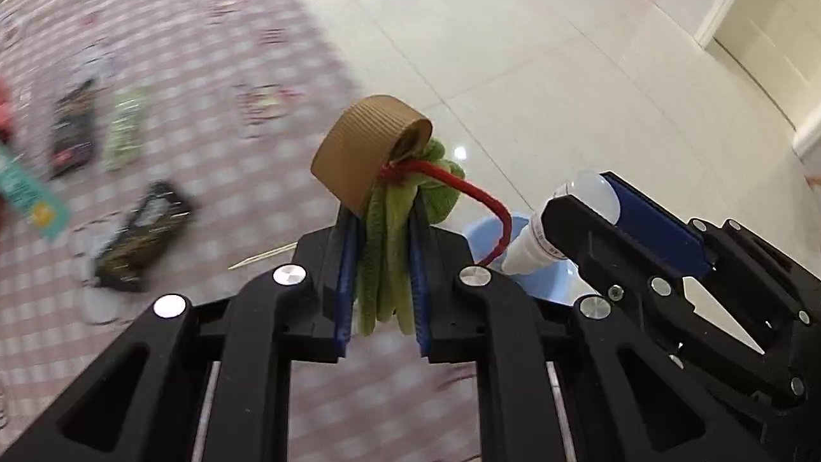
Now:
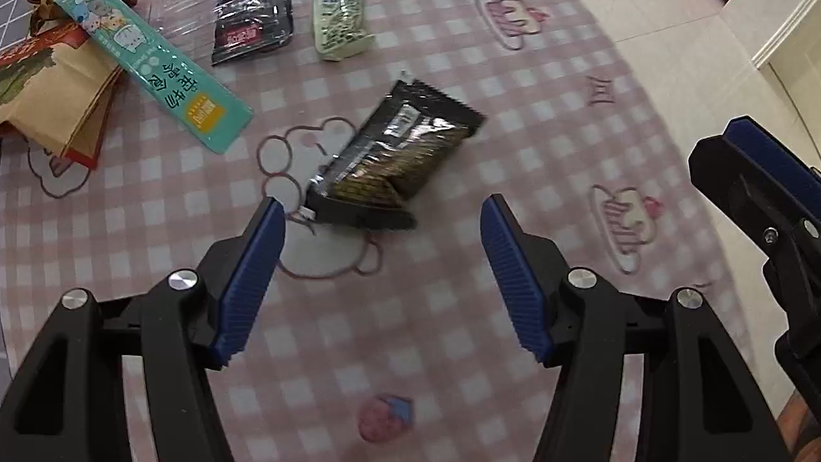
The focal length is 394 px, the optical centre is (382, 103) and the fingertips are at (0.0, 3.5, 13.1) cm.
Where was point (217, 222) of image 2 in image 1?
[52, 287]
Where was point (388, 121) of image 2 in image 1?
[138, 214]
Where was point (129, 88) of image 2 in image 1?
[5, 200]
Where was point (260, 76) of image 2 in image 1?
[76, 185]
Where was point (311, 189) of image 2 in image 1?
[95, 265]
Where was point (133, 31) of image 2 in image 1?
[2, 160]
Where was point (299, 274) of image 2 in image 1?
[90, 322]
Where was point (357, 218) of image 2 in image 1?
[114, 283]
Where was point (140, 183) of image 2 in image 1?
[16, 263]
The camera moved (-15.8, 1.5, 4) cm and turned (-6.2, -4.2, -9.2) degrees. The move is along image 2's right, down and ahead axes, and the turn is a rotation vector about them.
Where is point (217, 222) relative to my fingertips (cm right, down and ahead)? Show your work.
Match in image 1: (52, 287)
Lens distortion: too large to triangulate
Estimated depth ≈ 16.7 cm
Right of the camera ≈ -7.7 cm
Down from the camera ≈ 5.6 cm
Offset = (right, down, depth) − fingertips = (-7.7, 5.6, 16.7) − (0.0, 3.5, 13.1) = (-7.7, 2.1, 3.6) cm
Between the fingers? no
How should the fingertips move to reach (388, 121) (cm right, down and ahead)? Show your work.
Match in image 1: (138, 214)
Lens distortion: too large to triangulate
Estimated depth ≈ 19.5 cm
Right of the camera = (x − centre x) × depth ÷ focal length = (388 − 382) × 19.5 ÷ 394 = 0.3 cm
Down from the camera = (y − centre y) × depth ÷ focal length = (121 − 103) × 19.5 ÷ 394 = 0.9 cm
Offset = (right, down, depth) − fingertips = (0.3, 0.9, 19.5) − (0.0, 3.5, 13.1) = (0.3, -2.6, 6.4) cm
Between the fingers? no
